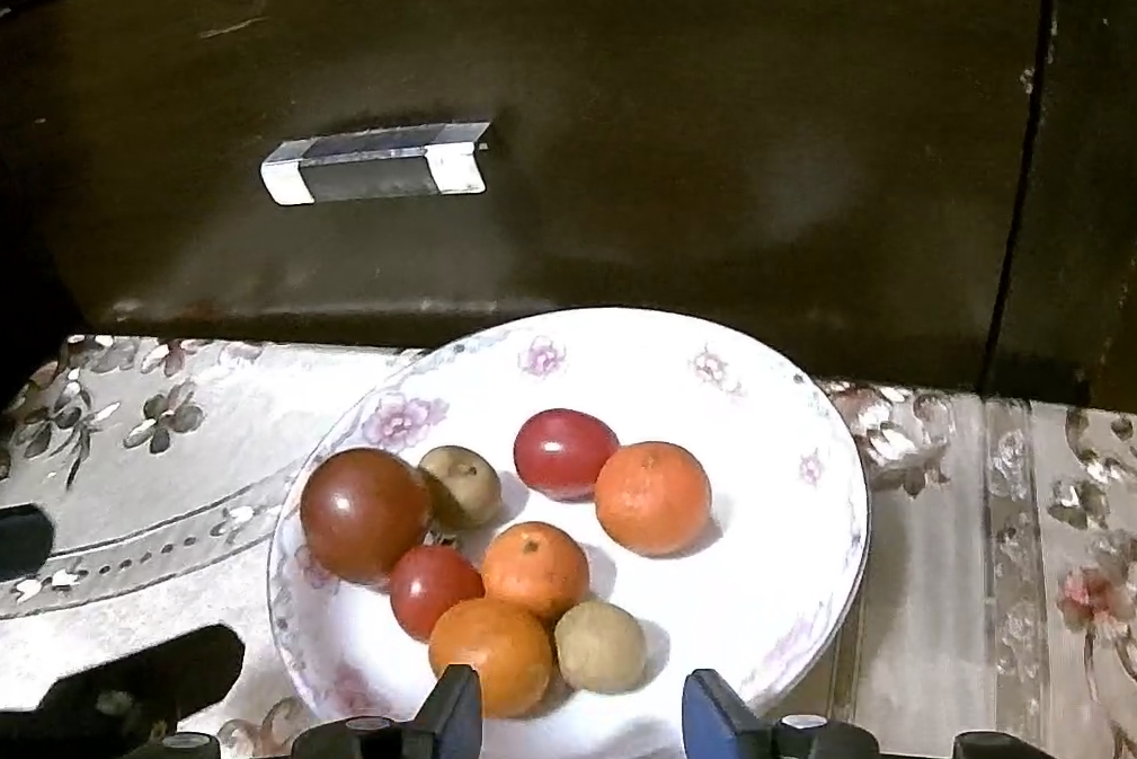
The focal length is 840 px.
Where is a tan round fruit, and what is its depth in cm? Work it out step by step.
Pixel: (601, 654)
Endpoints: (600, 601), (600, 691)
Apparent size = 691 − 601 = 90 px
Actual size ≈ 2.4 cm
Depth = focal length × actual size ÷ apparent size = 840 × 2.4 ÷ 90 = 22.4 cm
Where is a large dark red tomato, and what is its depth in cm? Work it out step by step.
Pixel: (563, 446)
Endpoints: (541, 492), (582, 411)
Apparent size = √((582 − 541)² + (492 − 411)²) = 91 px
Actual size ≈ 2.9 cm
Depth = focal length × actual size ÷ apparent size = 840 × 2.9 ÷ 91 = 26.8 cm
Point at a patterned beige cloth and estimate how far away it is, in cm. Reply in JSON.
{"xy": [1045, 593], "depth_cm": 22.8}
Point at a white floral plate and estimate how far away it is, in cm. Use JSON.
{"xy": [751, 608], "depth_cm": 23.1}
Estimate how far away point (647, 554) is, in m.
0.250
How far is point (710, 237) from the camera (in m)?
0.282
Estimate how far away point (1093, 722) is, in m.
0.197
